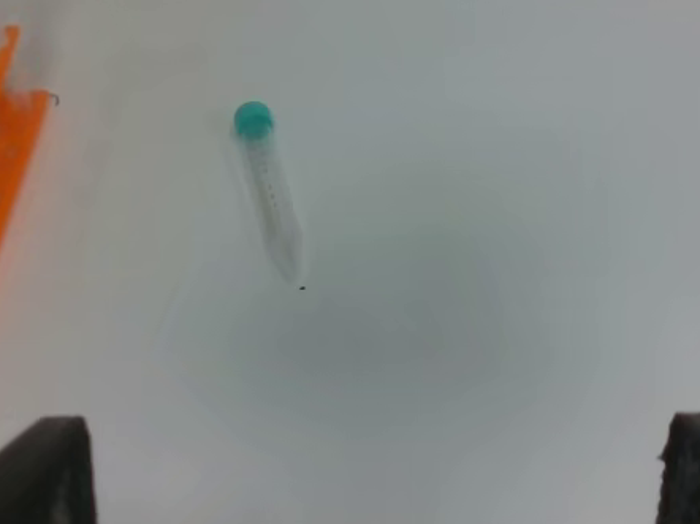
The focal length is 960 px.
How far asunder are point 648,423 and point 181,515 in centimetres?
19.6

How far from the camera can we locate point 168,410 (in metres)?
0.427

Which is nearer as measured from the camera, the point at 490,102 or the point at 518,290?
the point at 518,290

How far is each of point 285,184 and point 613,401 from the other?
20.1 cm

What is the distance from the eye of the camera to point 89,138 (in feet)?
1.779

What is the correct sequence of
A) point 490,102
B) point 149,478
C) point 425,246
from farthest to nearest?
point 490,102 → point 425,246 → point 149,478

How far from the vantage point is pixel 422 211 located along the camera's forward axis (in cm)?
49.0

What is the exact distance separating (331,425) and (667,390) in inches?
5.65

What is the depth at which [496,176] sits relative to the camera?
1.646 ft

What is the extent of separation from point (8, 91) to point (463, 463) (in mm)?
319

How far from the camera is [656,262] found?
458 mm

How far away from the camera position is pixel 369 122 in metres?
0.535

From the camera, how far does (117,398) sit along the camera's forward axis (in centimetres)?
43.4

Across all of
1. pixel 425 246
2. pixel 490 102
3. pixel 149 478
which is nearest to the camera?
pixel 149 478

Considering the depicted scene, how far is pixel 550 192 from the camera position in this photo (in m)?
0.492

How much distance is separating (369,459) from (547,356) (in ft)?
0.302

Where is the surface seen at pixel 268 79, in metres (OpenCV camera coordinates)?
(-0.048, -0.107, 0.564)

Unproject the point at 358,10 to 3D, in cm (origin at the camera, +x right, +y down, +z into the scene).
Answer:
(0.5, -15.8, 60.1)

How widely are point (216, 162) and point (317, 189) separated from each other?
0.061m

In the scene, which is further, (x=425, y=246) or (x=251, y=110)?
(x=251, y=110)

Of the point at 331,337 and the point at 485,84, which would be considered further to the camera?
the point at 485,84

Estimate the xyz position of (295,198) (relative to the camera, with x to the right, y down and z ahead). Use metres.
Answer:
(-0.029, -0.033, 0.502)

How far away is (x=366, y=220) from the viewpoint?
489 mm
